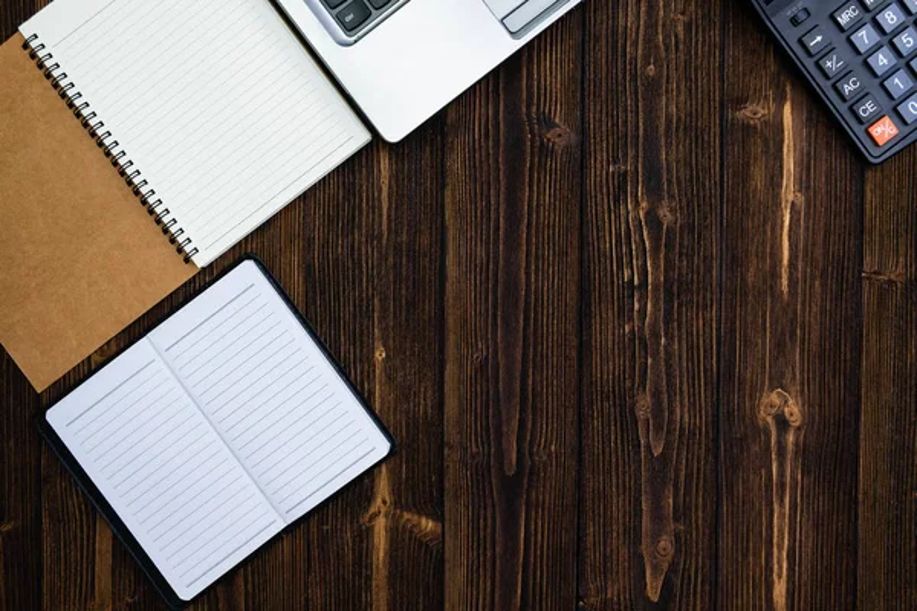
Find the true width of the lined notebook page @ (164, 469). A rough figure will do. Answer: 85 mm
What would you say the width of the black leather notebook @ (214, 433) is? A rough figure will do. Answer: 184 mm
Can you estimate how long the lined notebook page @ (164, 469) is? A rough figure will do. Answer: 156 mm
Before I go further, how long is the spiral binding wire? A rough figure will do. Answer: 177 mm
